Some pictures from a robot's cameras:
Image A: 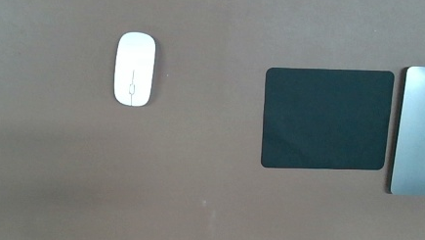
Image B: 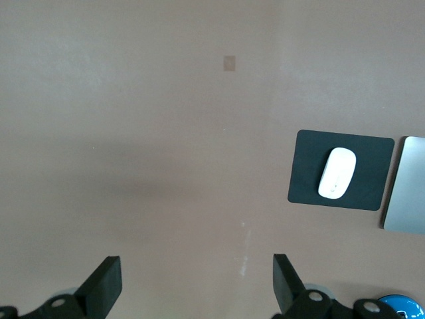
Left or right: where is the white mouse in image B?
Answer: right
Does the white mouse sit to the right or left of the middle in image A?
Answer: left
